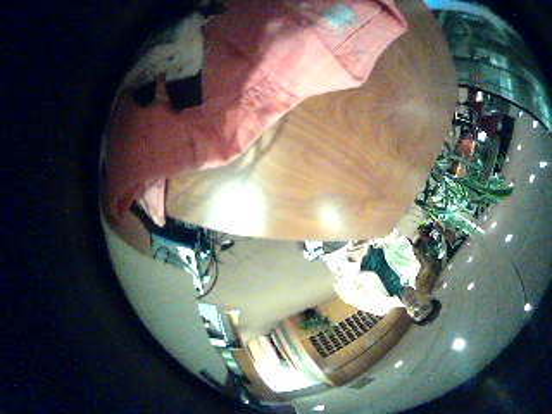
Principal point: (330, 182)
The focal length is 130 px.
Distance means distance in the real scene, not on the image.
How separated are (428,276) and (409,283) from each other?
6318 mm

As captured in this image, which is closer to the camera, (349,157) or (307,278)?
(349,157)

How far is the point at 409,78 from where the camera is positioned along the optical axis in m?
0.14

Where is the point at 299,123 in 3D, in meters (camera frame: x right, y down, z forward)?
(-0.028, -0.051, 0.105)

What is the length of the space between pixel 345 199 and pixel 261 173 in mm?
115

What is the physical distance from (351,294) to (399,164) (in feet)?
2.59

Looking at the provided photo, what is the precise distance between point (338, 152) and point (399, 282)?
865 mm

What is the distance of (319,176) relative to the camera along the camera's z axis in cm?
14.1

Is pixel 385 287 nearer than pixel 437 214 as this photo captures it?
Yes

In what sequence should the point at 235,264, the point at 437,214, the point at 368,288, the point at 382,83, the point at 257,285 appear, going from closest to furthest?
the point at 382,83 < the point at 368,288 < the point at 437,214 < the point at 235,264 < the point at 257,285

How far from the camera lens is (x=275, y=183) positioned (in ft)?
0.39

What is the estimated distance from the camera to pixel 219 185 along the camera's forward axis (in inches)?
3.54

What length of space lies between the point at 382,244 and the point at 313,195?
2.622 feet

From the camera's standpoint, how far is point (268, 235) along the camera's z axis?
13.8cm

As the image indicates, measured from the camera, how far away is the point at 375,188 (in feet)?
0.68

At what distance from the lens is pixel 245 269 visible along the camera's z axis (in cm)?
108.5

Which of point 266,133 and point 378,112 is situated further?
point 378,112

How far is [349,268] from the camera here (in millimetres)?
572

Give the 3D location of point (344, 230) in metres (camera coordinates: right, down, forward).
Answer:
(0.023, 0.083, 0.215)

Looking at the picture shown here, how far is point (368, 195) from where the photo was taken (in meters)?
0.21

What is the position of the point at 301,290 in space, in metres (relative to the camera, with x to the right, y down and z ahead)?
(-0.560, 2.019, 1.925)

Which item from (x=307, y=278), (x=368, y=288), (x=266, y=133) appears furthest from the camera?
(x=307, y=278)

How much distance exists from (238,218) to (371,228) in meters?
0.25
